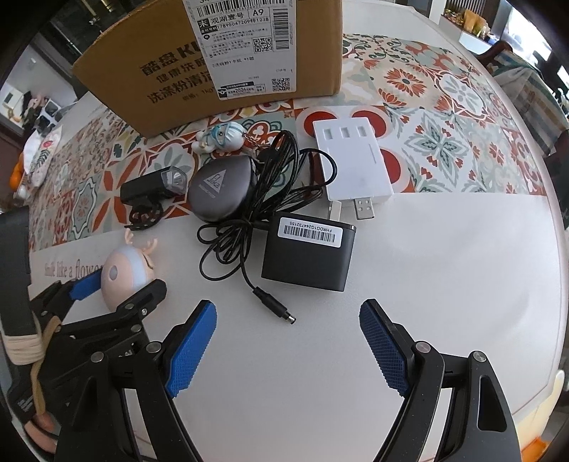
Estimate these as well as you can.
**If I'm looking through this camera, how far away is the spot at (185, 105)?**
Around 168 mm

**What's the camera depth reading for the spot at (160, 231)?**
Around 181 mm

**Looking at this photo, what's the depth of the spot at (346, 299)?**
Around 148 mm

**is the spot at (339, 272) further away than 200 mm from cam
Reply YES or NO.**
NO

